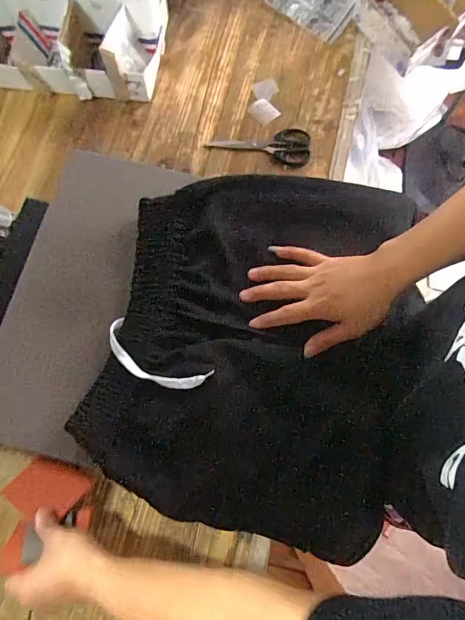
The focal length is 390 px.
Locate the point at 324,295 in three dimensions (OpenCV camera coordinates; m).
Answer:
(0.104, -0.014, 0.434)

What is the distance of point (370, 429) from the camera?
41.1 cm

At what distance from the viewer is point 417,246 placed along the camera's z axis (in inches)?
15.57

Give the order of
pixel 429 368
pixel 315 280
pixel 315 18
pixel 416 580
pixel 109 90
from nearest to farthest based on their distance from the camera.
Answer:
pixel 429 368
pixel 315 280
pixel 109 90
pixel 315 18
pixel 416 580

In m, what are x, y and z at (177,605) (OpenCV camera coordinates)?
(-0.046, 0.248, 0.312)

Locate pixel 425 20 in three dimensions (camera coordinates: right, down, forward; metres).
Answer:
(0.404, -0.596, 0.837)

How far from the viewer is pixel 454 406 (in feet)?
1.267

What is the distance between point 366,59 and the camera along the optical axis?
0.764 m

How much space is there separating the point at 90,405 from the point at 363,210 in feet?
1.333

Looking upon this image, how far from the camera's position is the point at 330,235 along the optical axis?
499mm

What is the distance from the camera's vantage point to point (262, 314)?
457mm

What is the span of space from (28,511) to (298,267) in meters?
0.447

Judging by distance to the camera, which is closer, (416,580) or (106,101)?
(106,101)

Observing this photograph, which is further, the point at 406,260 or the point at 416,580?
the point at 416,580

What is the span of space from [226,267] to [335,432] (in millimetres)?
231

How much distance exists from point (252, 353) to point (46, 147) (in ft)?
1.821

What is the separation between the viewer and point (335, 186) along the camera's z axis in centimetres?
51.4

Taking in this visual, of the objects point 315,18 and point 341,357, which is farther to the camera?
point 315,18

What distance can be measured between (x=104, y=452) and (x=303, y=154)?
582mm

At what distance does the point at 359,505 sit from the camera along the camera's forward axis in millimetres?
407

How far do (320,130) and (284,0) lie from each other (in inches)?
12.41

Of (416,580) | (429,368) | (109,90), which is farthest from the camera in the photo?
(416,580)

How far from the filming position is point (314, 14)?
31.56 inches
